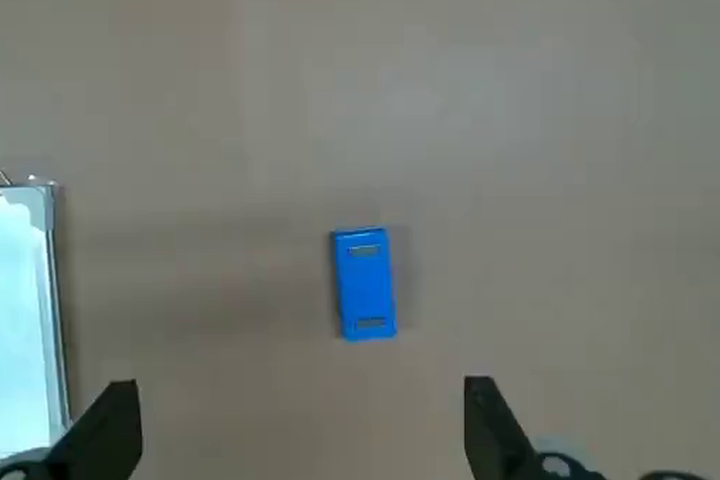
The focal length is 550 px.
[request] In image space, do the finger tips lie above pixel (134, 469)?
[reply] yes
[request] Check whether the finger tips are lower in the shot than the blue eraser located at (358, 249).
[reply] yes
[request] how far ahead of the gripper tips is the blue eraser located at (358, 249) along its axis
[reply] 0.376m
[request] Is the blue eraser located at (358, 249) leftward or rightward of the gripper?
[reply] right
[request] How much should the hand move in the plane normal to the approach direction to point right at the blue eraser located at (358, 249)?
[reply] 0.028m right, then 0.048m down
